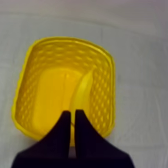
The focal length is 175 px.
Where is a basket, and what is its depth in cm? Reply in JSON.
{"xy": [42, 66], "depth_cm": 41.0}
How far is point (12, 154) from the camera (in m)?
0.335
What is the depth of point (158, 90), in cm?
47.3
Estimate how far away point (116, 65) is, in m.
0.479
